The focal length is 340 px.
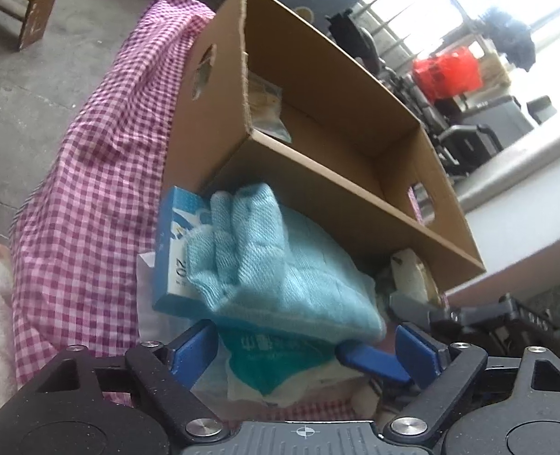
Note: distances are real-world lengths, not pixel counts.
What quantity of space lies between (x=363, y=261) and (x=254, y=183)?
14.3cm

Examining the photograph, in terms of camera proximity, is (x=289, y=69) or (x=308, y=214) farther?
(x=289, y=69)

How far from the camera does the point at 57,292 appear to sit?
6.51 inches

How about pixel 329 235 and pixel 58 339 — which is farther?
pixel 329 235

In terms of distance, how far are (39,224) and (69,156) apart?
0.054 metres

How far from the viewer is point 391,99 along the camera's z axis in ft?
1.539

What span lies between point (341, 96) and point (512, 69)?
79.28 inches

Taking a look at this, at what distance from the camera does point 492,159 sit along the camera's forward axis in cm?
116.9

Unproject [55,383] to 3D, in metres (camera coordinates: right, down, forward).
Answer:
(-0.064, 0.042, 0.075)

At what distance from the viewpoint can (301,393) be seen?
0.204 meters

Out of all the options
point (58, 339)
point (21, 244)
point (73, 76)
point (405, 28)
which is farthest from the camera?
point (405, 28)

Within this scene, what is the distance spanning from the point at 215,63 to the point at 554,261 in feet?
4.093

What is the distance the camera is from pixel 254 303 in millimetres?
142

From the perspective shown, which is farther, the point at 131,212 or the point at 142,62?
the point at 142,62

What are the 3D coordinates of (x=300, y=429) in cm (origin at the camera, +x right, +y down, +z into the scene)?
(0.3, 3.9, 6.0)

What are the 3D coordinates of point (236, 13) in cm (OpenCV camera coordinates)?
(-4.2, -19.2, 26.7)

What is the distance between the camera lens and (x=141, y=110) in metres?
0.275

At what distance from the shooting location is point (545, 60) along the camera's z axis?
150.7 cm

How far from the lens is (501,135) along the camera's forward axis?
4.644 feet

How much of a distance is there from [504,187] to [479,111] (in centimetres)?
72.6

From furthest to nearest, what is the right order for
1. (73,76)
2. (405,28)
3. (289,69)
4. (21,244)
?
1. (405,28)
2. (73,76)
3. (289,69)
4. (21,244)

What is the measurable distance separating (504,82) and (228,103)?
2.216 metres

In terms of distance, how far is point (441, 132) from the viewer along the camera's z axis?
1225 millimetres
